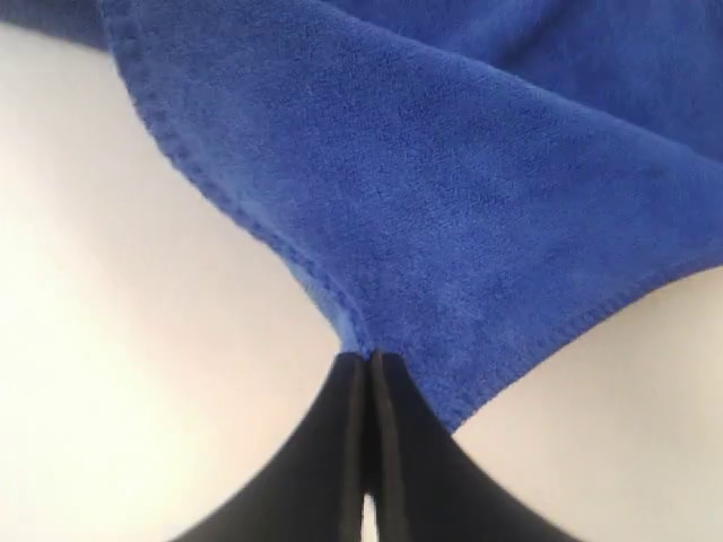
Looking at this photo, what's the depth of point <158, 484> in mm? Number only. 172
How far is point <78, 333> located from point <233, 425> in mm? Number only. 53
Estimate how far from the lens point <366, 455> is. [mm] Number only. 96
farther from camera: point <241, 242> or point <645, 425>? point <645, 425>
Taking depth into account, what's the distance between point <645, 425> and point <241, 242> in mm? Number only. 172
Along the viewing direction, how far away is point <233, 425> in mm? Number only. 175
